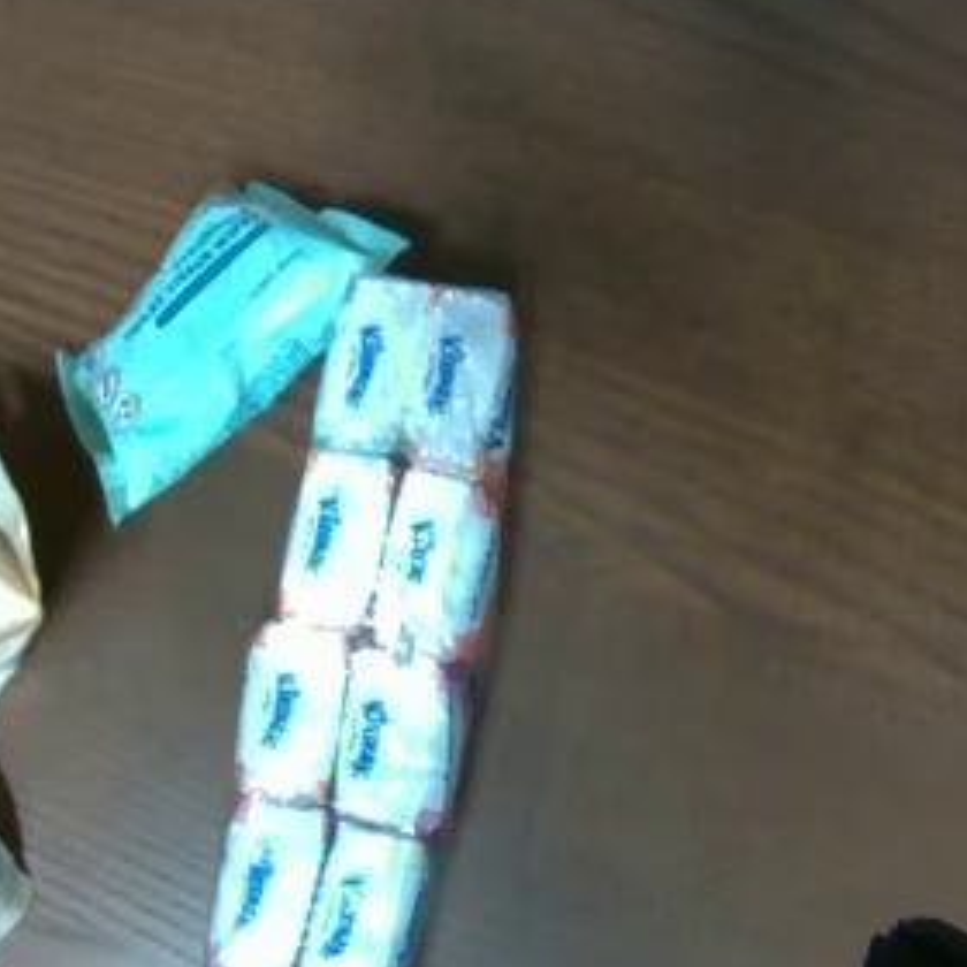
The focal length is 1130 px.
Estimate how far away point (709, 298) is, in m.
0.399
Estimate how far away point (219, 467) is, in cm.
41.1
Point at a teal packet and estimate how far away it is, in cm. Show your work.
Pixel: (222, 333)
Edges: (94, 455), (329, 207)
Apparent size = √((329 - 94)² + (455 - 207)²) = 342 px
True size ≈ 11.5 cm
Distance = focal length × true size / apparent size = 1130 × 11.5 / 342 = 38.0 cm
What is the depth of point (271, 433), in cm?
41.0
